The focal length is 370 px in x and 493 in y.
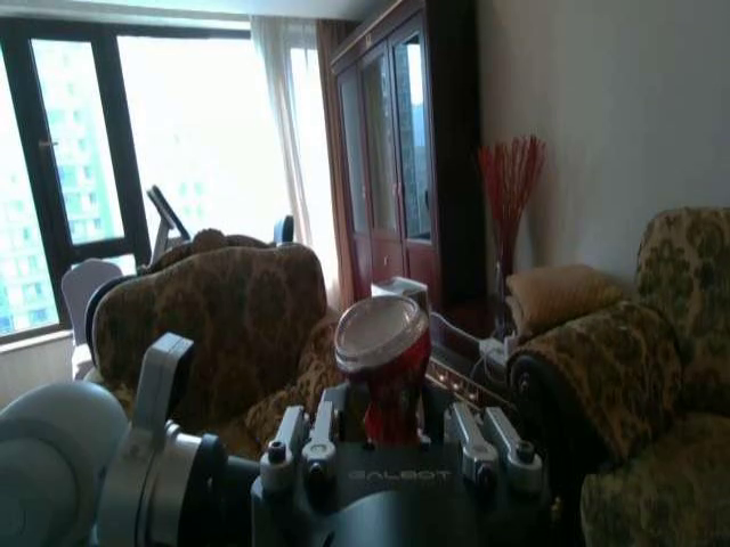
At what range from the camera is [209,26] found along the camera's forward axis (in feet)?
11.778

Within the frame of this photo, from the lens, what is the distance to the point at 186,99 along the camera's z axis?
3.549 m

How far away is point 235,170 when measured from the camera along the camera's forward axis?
3799mm

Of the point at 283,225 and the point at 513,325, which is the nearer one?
the point at 513,325

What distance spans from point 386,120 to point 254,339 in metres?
1.745

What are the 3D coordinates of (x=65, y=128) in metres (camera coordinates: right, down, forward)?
(-2.640, -0.978, 3.201)

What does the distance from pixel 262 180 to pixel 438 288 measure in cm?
228.9

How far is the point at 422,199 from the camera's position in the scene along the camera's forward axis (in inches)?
105.11

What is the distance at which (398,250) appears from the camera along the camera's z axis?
9.684ft

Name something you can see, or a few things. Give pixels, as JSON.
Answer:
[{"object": "can", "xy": [384, 354]}]

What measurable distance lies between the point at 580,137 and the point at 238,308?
1.865 metres

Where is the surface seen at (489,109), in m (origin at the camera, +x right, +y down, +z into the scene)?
(0.809, -0.842, 2.464)

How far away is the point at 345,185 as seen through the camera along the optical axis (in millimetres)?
3743

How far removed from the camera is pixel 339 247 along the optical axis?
151.37 inches

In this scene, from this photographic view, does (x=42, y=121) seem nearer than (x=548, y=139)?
No

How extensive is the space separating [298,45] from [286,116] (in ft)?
1.831

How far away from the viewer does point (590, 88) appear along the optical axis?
1887 mm

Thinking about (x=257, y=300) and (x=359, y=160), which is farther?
(x=359, y=160)
